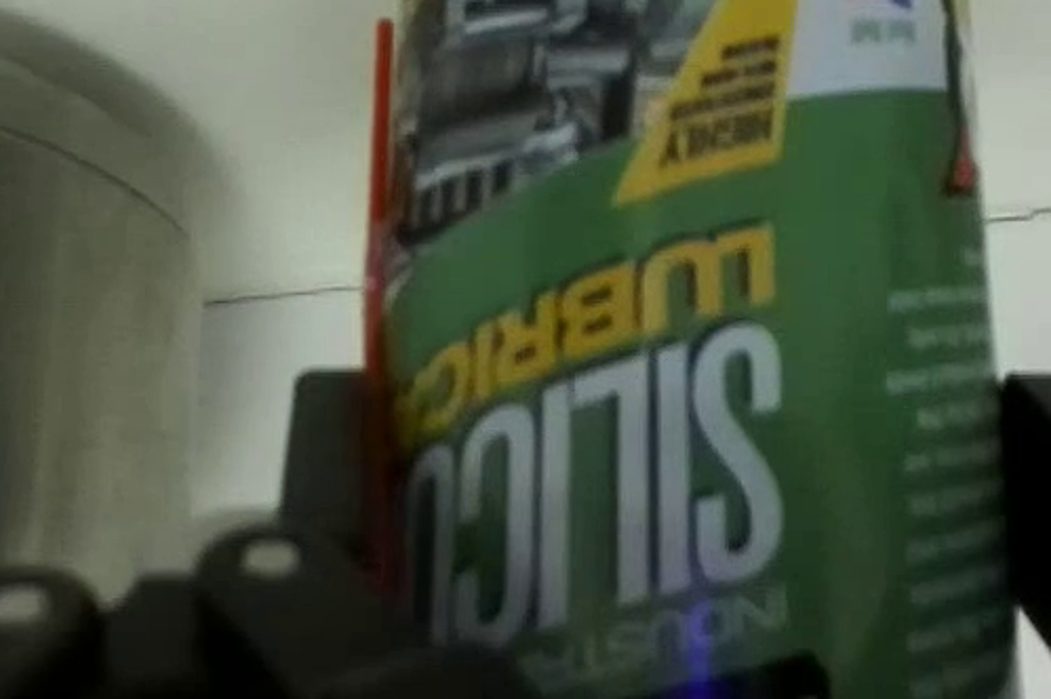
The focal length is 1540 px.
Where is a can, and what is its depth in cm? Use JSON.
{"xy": [693, 380], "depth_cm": 13.4}
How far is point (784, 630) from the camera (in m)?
0.13
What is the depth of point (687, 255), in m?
0.14
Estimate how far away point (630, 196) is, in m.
0.14
